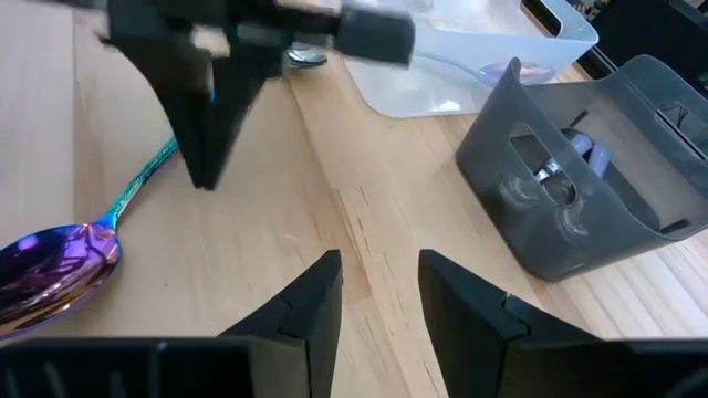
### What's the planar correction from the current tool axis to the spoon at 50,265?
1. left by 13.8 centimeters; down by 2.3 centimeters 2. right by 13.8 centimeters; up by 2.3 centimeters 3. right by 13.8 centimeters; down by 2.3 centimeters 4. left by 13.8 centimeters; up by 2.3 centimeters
1.

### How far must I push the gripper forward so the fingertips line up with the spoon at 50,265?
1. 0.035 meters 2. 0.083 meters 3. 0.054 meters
1.

